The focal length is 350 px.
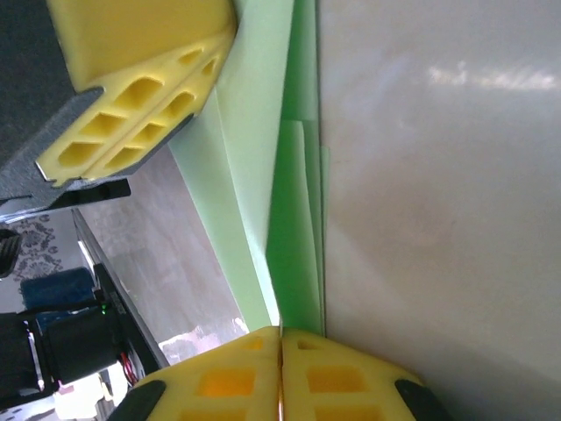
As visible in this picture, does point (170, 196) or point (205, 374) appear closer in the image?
point (205, 374)

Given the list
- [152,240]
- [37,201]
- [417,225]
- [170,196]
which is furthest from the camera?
[152,240]

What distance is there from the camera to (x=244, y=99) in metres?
0.089

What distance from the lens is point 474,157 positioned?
4.9 cm

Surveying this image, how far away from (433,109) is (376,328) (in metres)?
0.045

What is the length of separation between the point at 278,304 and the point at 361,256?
3.3 cm

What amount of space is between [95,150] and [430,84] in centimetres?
7.8

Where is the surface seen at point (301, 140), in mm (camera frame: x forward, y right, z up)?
(75, 5, 16)

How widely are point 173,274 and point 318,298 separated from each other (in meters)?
0.121

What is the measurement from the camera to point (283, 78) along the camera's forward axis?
7.6 centimetres

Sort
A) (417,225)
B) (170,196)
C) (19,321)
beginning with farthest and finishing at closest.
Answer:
(19,321) → (170,196) → (417,225)

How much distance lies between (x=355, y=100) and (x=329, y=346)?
0.053 m

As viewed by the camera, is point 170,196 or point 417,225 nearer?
point 417,225

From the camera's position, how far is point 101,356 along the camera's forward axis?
1.080 feet

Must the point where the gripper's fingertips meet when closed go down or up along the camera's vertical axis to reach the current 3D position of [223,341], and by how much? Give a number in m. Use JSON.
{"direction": "down", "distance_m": 0.019}

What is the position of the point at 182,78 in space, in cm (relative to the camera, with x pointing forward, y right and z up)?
(8.5, -2.4, 3.3)

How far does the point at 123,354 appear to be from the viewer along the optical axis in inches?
13.20

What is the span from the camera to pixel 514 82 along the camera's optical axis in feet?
0.141

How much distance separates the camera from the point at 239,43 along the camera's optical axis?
0.281ft

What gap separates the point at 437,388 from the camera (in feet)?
0.207

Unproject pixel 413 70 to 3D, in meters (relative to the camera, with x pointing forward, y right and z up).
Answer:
(0.053, 0.021, 0.022)

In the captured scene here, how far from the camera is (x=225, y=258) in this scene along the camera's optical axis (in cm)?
12.3

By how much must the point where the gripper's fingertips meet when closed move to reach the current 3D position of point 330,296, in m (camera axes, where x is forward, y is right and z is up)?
(-0.011, 0.011, 0.016)

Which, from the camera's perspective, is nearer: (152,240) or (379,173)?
(379,173)

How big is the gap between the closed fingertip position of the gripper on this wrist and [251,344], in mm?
16

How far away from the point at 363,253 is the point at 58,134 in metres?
0.069

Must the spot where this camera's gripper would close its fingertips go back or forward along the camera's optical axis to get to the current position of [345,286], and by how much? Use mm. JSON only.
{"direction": "back", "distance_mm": 17}
